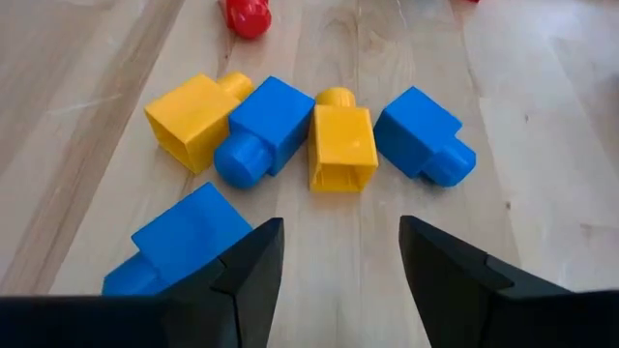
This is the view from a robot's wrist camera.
### My fingers vs the blue brick at column 189, row 241: how far apart, left to right in m? No need to be exact. Use signs: + is right.
-0.06

### In the gripper's camera frame: up or down to point at the blue brick at column 189, row 241?
down

### Along the approach axis, how far is the blue brick at column 189, row 241 ahead of the jaws in m? No need to be exact.
0.01

